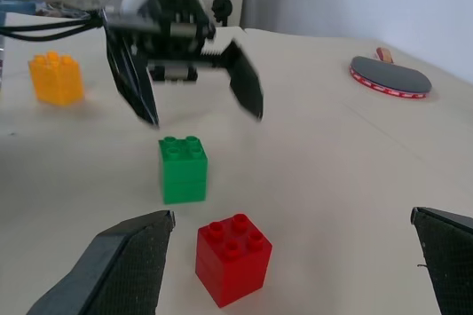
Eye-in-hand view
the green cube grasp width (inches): 1.2
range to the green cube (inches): 9.6
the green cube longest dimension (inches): 1.9
